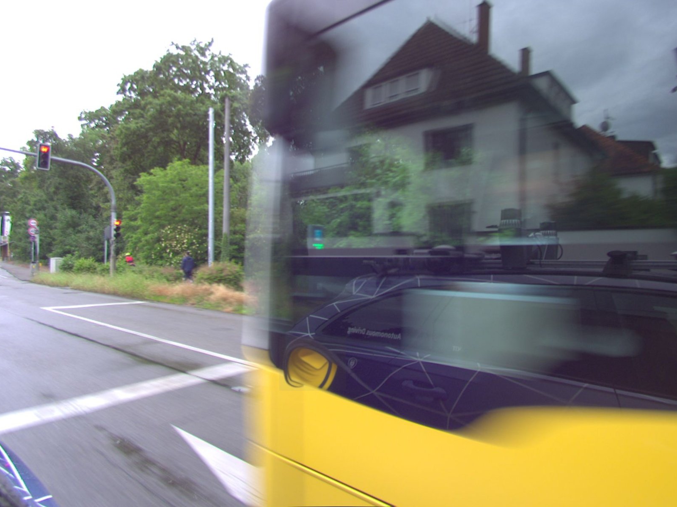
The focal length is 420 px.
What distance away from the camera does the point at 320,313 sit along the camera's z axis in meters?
9.90

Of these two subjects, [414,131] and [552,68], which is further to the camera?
[414,131]

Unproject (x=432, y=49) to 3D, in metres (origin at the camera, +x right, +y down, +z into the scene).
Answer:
(0.25, -0.53, 1.12)

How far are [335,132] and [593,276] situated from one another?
21.5 feet

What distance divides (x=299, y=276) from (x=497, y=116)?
18.8 m

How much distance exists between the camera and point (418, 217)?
14.2 metres

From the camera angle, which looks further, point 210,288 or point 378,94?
point 210,288

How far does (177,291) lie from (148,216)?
17415mm

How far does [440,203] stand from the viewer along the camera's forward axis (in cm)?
1374

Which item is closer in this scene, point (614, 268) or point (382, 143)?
point (382, 143)

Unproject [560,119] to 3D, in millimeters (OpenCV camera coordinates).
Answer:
(668, -392, 1261)

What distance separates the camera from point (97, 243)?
123 feet

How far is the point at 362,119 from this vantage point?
1306mm

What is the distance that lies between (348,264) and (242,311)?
6.87m

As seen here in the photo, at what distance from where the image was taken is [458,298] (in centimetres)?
1246

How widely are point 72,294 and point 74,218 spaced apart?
87.3 ft

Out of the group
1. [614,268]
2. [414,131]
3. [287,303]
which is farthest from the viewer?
[287,303]

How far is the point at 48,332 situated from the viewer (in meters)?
8.36

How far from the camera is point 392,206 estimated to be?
59.8ft

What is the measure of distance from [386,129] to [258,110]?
432 mm

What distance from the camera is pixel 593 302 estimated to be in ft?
21.4

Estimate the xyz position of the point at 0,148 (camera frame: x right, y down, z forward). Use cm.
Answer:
(-1286, -388, 1620)

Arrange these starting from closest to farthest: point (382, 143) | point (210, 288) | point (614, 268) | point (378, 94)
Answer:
point (382, 143), point (378, 94), point (614, 268), point (210, 288)
